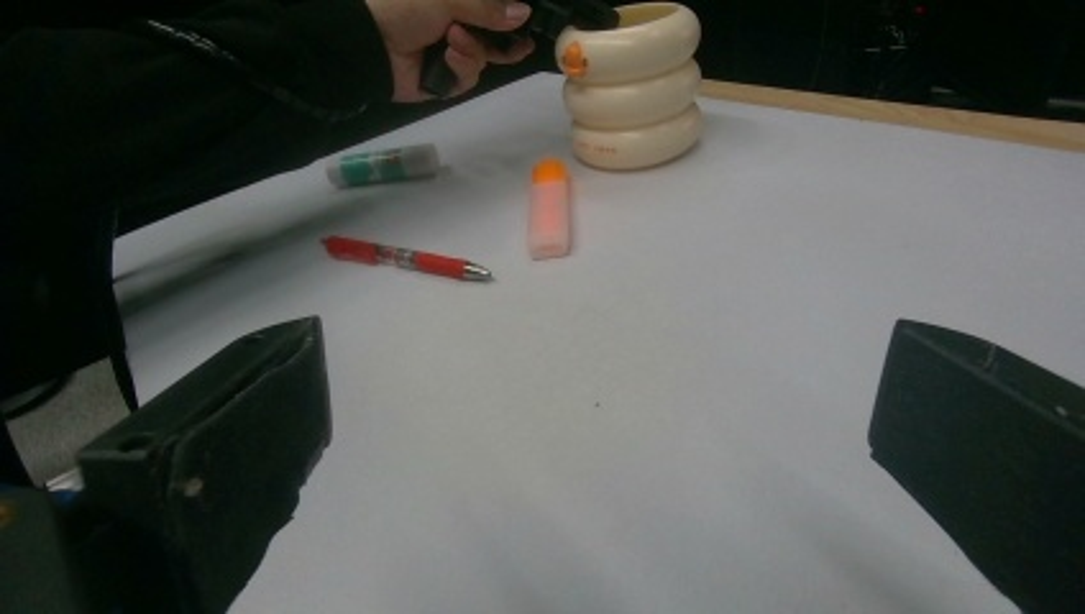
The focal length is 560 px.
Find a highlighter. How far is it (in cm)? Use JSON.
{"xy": [405, 162], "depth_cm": 47.4}
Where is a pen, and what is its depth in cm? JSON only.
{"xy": [356, 249], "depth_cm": 37.5}
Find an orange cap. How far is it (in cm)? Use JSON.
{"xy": [548, 172], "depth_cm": 40.2}
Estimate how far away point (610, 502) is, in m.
0.199
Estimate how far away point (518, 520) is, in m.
0.200
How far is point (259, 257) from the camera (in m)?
0.412
